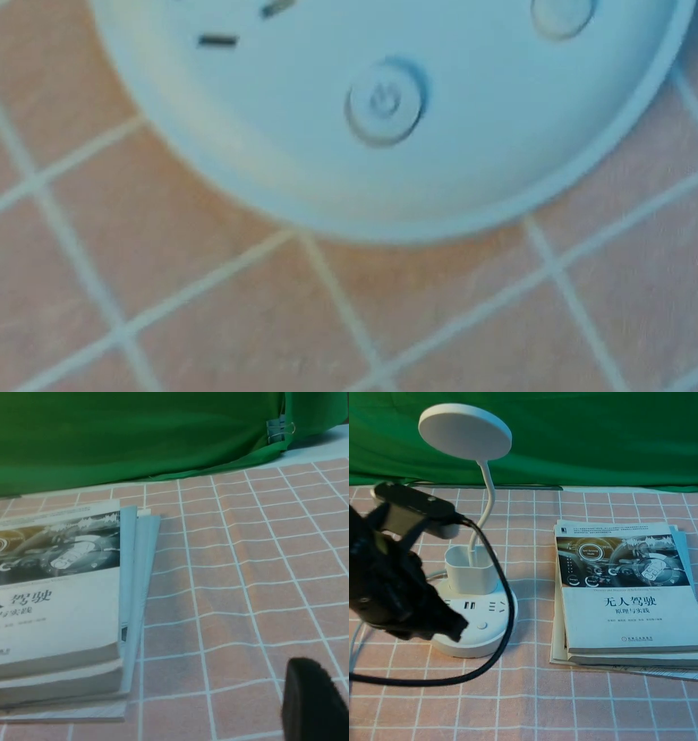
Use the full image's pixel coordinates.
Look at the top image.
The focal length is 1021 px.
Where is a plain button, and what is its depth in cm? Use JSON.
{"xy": [563, 2], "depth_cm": 21.3}
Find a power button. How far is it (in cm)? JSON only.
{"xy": [383, 103], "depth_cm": 21.0}
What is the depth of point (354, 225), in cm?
21.6
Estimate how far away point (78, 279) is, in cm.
23.9
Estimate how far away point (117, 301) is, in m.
0.239
